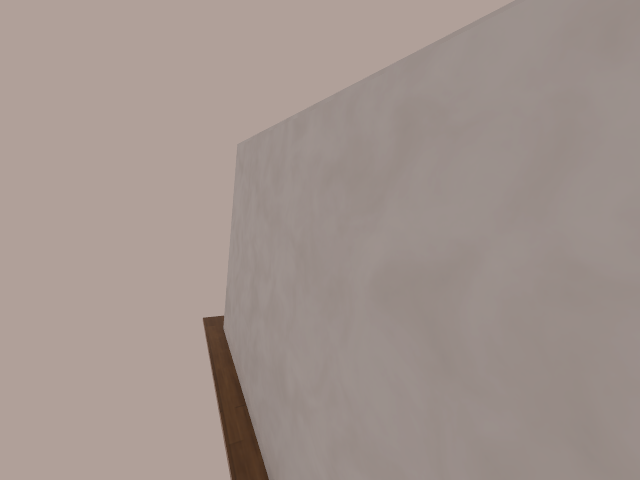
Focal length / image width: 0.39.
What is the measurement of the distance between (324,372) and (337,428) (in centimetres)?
23.7

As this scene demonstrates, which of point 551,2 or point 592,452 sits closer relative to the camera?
point 592,452

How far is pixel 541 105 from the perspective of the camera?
0.569 metres

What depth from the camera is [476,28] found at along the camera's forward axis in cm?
70.0

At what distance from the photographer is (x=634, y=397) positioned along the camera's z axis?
44.1 cm

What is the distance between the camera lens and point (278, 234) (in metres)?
1.982

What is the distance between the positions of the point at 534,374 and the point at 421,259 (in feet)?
1.235

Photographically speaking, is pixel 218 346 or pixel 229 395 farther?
pixel 218 346

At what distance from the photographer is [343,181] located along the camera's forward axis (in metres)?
1.234

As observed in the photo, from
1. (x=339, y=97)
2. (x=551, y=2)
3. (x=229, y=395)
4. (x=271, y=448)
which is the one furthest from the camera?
(x=229, y=395)

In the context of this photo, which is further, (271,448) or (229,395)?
(229,395)

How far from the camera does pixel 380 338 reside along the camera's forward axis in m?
0.980

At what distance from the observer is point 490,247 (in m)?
0.650

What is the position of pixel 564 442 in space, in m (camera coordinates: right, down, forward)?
(0.480, 0.398, 0.517)

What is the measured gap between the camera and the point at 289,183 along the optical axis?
5.984 ft

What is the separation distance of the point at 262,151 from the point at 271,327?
155.7 cm

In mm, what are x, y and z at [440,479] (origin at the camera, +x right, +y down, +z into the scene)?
(342, 679, 746)

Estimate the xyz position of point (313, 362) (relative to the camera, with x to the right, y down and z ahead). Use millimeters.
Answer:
(-35, 666, 1429)

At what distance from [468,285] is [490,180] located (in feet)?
0.897

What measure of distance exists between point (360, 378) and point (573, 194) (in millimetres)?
922

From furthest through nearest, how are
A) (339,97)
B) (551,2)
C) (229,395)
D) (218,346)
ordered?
(218,346)
(229,395)
(339,97)
(551,2)

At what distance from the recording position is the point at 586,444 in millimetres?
489

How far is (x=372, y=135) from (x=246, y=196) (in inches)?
83.95
